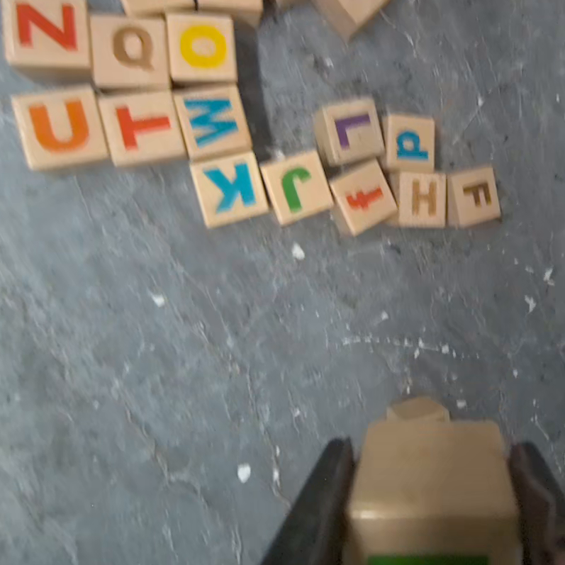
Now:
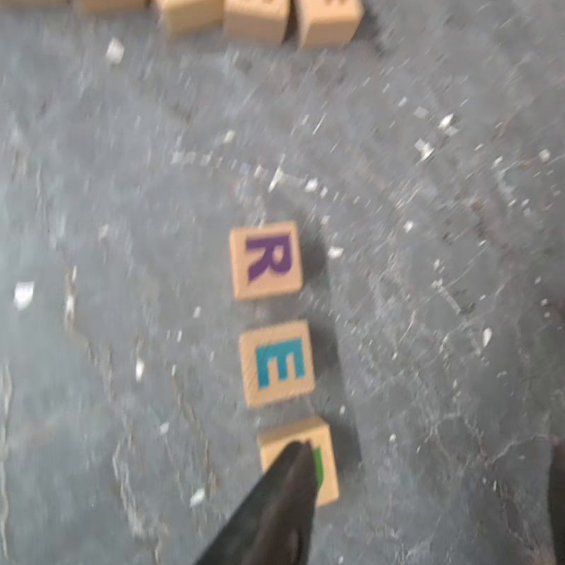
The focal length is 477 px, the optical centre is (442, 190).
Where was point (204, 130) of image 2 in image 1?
[366, 313]
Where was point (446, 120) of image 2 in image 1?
[548, 274]
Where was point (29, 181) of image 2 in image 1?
[242, 379]
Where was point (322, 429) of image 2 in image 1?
hidden
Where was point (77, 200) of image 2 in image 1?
[277, 389]
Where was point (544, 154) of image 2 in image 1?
out of view
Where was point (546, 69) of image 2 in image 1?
out of view
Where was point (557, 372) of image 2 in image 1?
out of view
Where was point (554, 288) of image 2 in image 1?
out of view
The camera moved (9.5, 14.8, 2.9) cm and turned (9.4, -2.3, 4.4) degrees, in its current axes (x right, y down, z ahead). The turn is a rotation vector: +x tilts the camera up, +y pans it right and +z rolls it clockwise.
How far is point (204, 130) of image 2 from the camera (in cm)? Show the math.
Same point in image 1: (366, 313)
Lens distortion: small, but non-square pixels can throw off triangulation
Depth by eye ≈ 24.5 cm
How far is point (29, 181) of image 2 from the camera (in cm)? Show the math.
Same point in image 1: (242, 379)
Lens distortion: small, but non-square pixels can throw off triangulation
Depth by eye ≈ 21.3 cm
